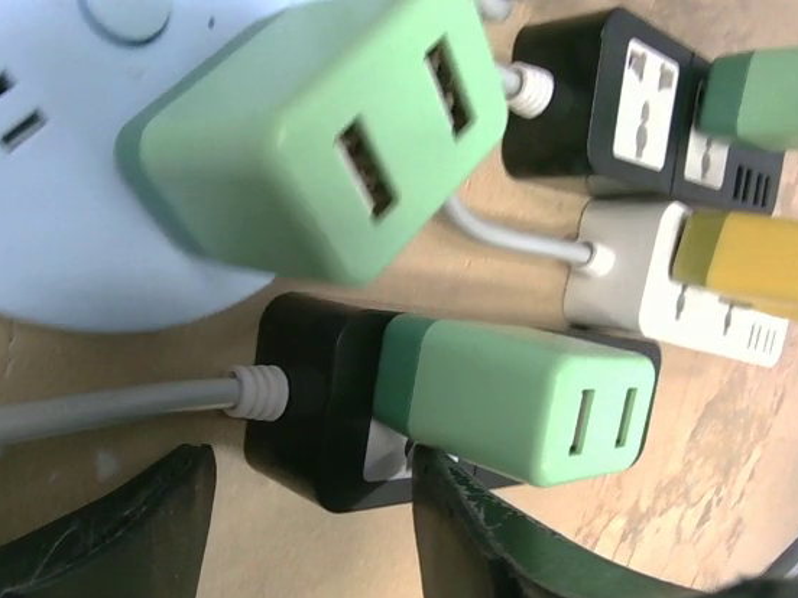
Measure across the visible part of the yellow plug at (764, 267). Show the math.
True size ≈ 2.7 cm
Edges: (758, 302), (774, 219)
Size in pixels = sqrt((774 - 758)^2 + (302 - 219)^2) = 85 px
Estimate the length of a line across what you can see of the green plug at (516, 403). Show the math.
True size ≈ 5.5 cm
Edges: (379, 378), (645, 427)
Size in pixels = sqrt((645 - 379)^2 + (427 - 378)^2) = 270 px
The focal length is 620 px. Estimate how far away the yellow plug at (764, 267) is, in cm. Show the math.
Depth = focal length * true size / size in pixels = 620 * 2.7 / 85 = 19.7 cm
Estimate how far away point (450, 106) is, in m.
0.086
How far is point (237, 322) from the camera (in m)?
0.153
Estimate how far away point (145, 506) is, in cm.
10.1
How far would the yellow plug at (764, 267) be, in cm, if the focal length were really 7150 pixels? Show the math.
Depth = focal length * true size / size in pixels = 7150 * 2.7 / 85 = 227.1 cm
